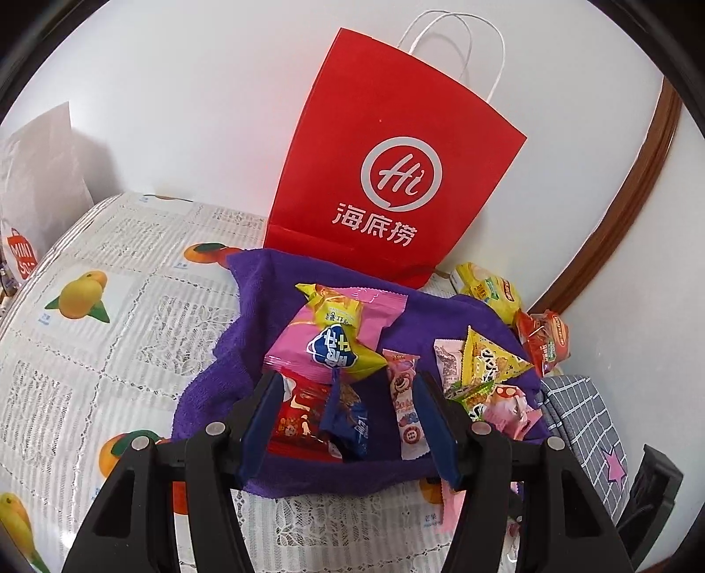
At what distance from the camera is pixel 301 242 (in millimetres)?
300

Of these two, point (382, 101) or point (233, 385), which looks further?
point (382, 101)

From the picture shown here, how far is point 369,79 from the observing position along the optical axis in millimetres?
171

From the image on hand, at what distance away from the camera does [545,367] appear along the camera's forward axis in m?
0.359

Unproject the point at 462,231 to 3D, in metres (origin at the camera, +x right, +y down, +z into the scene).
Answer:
(0.142, -0.093, 0.304)

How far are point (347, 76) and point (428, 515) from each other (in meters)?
0.370

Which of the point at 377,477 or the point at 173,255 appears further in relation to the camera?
the point at 173,255

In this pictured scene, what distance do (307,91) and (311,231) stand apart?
19.2cm

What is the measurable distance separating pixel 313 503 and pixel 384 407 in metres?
0.110

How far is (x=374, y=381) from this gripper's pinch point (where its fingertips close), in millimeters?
124

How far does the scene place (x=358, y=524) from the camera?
0.146 meters

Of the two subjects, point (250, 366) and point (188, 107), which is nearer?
point (250, 366)

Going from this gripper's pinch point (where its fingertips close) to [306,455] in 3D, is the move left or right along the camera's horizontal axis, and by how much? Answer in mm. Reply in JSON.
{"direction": "left", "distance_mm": 26}

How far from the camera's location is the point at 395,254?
1.052 feet

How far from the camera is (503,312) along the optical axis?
1.373 ft

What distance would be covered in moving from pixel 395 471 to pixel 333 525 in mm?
59

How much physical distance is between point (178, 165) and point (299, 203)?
22.6 centimetres

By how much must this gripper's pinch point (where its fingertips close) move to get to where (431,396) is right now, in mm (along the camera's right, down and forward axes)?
(31, -1, -37)

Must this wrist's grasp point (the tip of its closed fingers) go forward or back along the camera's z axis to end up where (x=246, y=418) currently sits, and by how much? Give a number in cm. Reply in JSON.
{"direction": "back", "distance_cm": 5.1}

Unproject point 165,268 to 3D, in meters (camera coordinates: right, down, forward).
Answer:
(-0.195, -0.041, 0.241)

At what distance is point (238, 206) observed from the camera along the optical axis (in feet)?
1.207

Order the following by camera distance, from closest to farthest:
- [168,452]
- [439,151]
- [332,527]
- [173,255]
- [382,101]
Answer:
[168,452] < [332,527] < [382,101] < [439,151] < [173,255]

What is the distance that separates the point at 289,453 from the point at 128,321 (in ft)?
0.586

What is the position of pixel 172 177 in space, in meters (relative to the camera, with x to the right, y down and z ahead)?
(-0.265, -0.195, 0.311)

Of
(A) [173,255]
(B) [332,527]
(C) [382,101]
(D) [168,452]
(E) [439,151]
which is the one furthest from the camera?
(A) [173,255]

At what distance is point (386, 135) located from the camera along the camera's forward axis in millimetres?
213

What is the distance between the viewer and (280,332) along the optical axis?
0.240m
